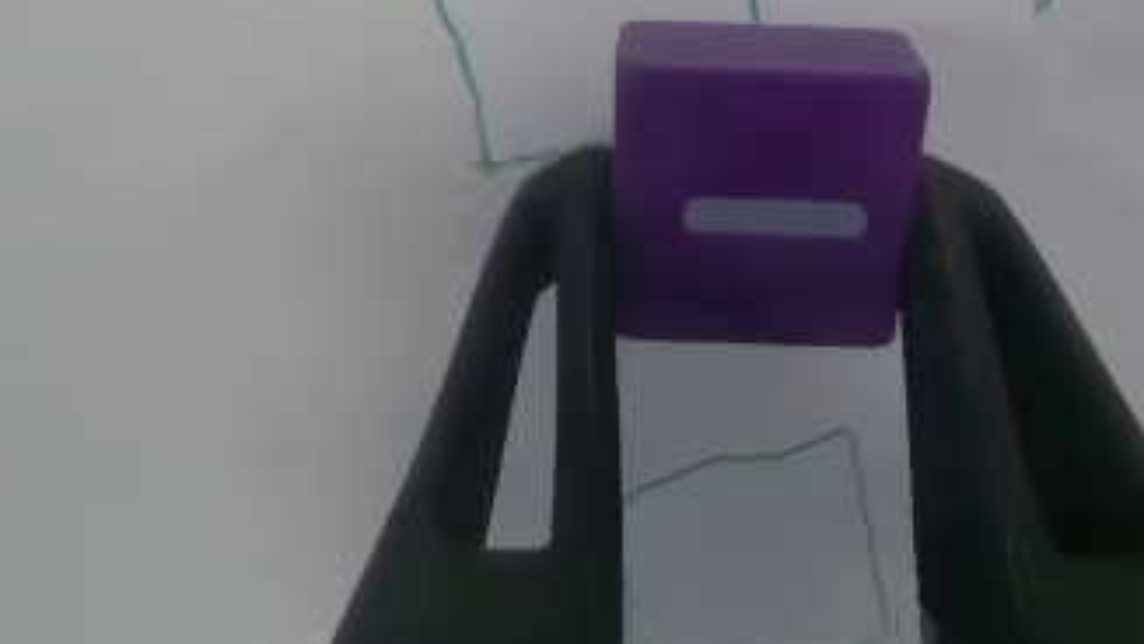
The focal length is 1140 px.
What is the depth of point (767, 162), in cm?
10.9
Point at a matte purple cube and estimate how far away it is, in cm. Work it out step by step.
Location: (767, 110)
Endpoints: (763, 339), (774, 25)
Apparent span = sqrt((774 - 763)**2 + (339 - 25)**2) = 314 px
Physical span ~ 3.2 cm
Depth = focal length * physical span / apparent span = 1140 * 3.2 / 314 = 11.6 cm
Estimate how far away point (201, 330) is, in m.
0.183
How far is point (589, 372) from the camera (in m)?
0.092
